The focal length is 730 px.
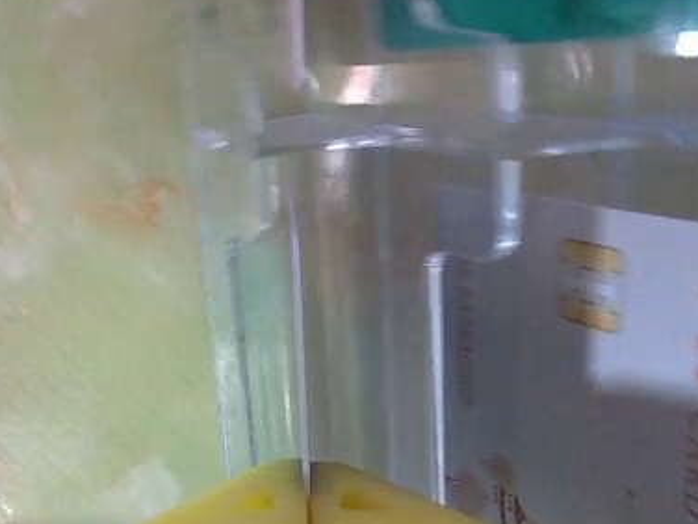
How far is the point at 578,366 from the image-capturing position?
96mm

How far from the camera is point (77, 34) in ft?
0.369

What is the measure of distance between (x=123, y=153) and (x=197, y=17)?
0.026 metres

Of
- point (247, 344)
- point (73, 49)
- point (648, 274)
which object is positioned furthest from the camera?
point (247, 344)

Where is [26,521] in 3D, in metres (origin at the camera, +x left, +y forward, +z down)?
(0.060, 0.133, 0.048)

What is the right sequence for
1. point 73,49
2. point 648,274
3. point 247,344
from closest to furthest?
point 648,274 < point 73,49 < point 247,344

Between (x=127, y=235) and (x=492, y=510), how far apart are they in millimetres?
74

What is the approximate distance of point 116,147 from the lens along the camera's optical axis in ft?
0.392

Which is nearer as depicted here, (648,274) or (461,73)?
(648,274)

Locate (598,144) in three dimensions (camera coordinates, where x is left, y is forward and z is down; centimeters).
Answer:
(-4.0, 11.9, -1.9)

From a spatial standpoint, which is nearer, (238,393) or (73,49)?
(73,49)

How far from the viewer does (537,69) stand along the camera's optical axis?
12.5 centimetres

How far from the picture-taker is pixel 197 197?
12.6 cm

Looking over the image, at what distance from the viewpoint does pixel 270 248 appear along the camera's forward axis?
133 millimetres

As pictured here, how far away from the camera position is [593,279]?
0.305ft

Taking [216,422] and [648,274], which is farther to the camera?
[216,422]

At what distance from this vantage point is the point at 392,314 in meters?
0.138

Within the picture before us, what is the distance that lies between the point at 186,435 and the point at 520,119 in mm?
84

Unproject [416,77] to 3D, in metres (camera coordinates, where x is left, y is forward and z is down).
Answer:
(-0.012, 0.127, -0.033)

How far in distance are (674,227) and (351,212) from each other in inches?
2.42

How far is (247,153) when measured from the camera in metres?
0.127

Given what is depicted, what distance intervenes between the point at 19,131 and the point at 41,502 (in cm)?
6.9

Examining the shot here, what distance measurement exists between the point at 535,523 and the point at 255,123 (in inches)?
3.04
